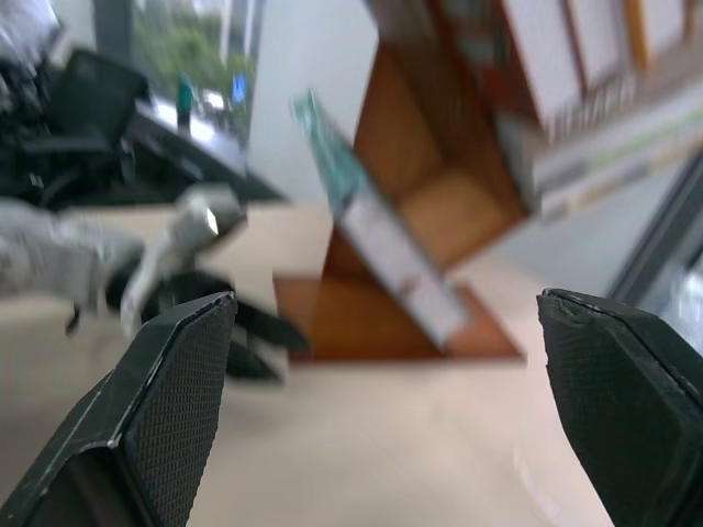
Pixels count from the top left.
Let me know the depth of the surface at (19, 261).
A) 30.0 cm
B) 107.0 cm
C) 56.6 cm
A)
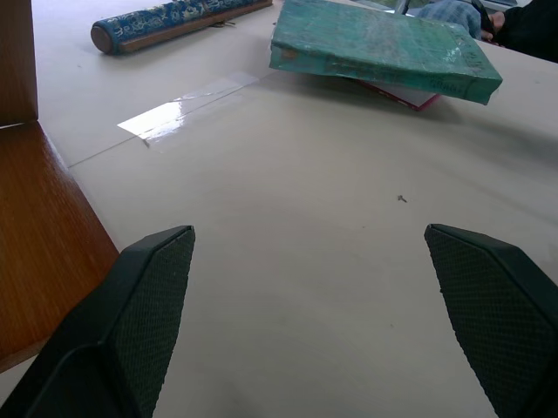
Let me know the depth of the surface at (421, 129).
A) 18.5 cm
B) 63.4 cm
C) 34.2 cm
C)
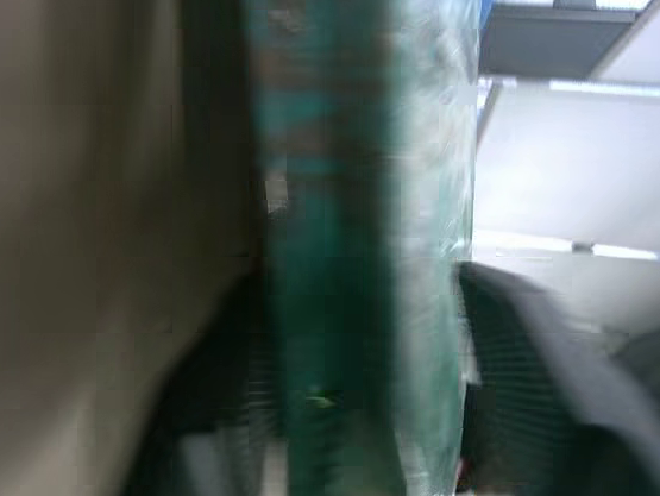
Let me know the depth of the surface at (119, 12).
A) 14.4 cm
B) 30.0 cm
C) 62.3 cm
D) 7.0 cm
D)
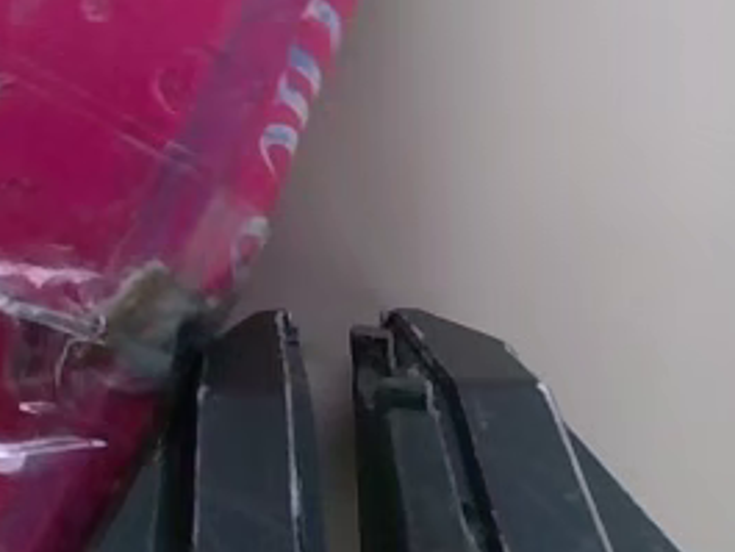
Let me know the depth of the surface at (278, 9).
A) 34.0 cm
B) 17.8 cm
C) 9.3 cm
C)
